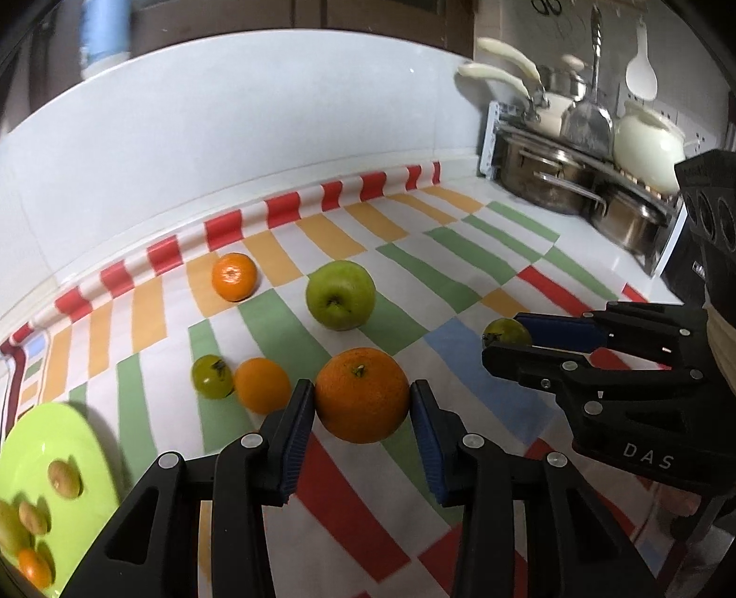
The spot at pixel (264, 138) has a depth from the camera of 0.28 metres.
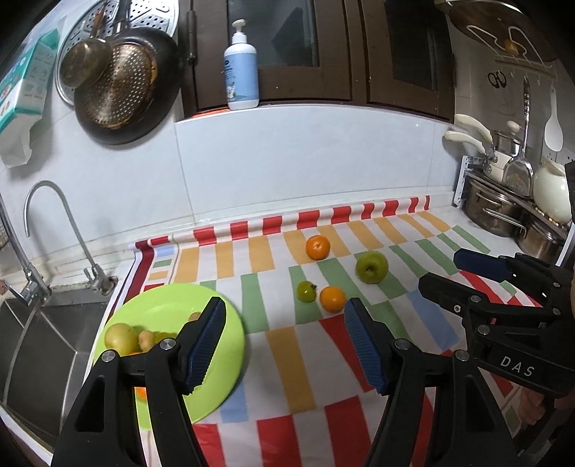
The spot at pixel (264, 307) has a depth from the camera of 0.29 metres.
